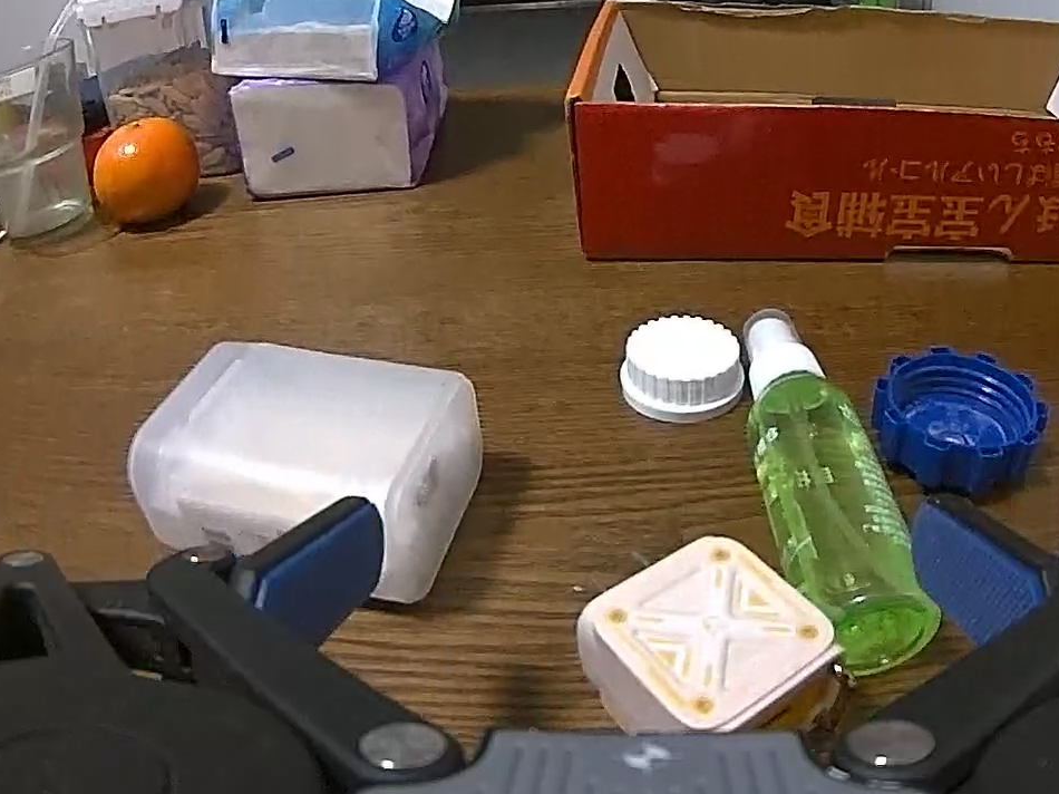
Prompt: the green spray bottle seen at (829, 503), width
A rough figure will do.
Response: 3 centimetres

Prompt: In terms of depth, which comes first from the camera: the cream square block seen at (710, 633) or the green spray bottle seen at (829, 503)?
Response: The cream square block

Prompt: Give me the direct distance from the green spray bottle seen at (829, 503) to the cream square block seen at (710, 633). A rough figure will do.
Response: 5 centimetres

